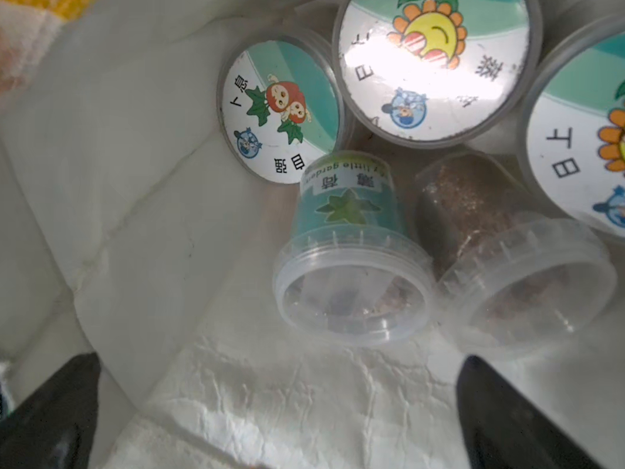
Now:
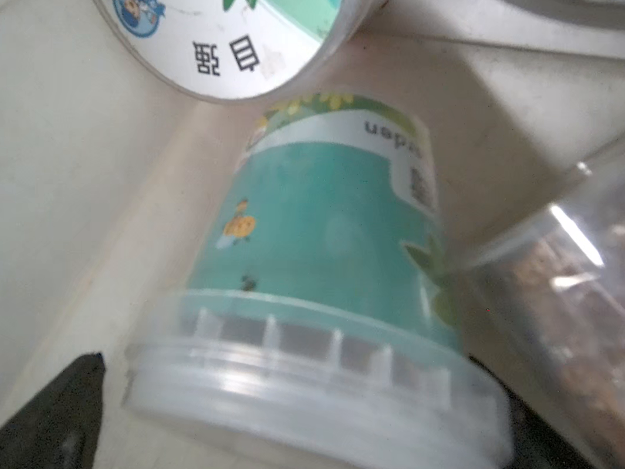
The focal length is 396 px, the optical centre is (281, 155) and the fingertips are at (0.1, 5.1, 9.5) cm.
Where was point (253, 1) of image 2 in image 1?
[301, 140]
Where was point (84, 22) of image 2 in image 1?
[223, 155]
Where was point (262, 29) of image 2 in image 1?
[305, 151]
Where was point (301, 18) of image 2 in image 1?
[321, 145]
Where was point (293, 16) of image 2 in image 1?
[317, 144]
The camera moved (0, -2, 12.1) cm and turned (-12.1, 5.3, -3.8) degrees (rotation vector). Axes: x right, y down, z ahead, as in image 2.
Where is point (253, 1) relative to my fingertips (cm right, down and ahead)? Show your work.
Same point in image 1: (301, 140)
Lens distortion: small, but non-square pixels can throw off triangulation
Depth by eye ≈ 9.2 cm
Right of the camera ≈ -0.7 cm
Down from the camera ≈ -3.3 cm
From the fingertips = (right, down, depth) − fingertips = (-0.7, -3.3, 9.2) − (0.1, 5.1, 9.5) = (-0.8, -8.4, -0.3) cm
Between the fingers? no
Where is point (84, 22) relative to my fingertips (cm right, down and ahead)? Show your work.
Same point in image 1: (223, 155)
Lens distortion: small
Corrected for the turn = (223, 155) rotated by (12.1, -5.3, 3.8) degrees = (186, 64)
Parallax in x = 186 − 84 = 102 px
Pixels from centre = 186 − 281 = -95 px
Depth = (focal length × move right − pixels from centre × move ahead) ÷ parallax = (396 × 0 − (-95) × 12.1) ÷ 102 = (0 − (-1149.5)) ÷ 102 = 1149.5 ÷ 102 = 11.3 cm
Right of the camera ≈ -5.6 cm
Down from the camera ≈ -3.5 cm
From the fingertips = (right, down, depth) − fingertips = (-5.6, -3.5, 11.3) − (0.1, 5.1, 9.5) = (-5.7, -8.6, 1.8) cm
Between the fingers? no
